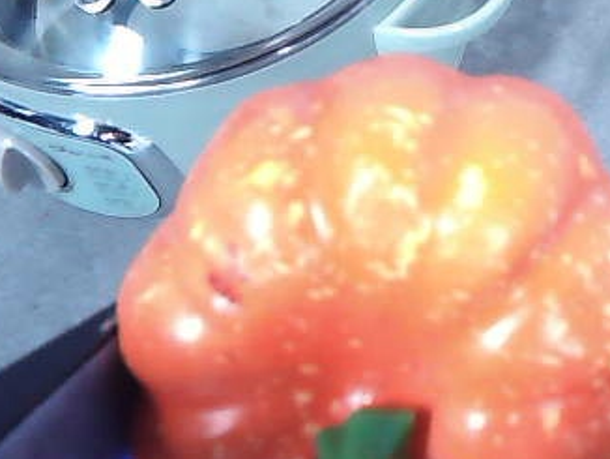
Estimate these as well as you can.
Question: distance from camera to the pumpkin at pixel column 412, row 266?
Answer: roughly 9.3 centimeters

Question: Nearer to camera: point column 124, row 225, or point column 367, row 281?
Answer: point column 367, row 281

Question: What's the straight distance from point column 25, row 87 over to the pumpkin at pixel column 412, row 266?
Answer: roughly 25.3 centimeters

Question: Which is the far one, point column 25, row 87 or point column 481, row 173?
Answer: point column 25, row 87

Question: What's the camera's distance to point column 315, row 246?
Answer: roughly 9.6 centimeters

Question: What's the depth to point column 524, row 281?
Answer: roughly 9.5 centimeters

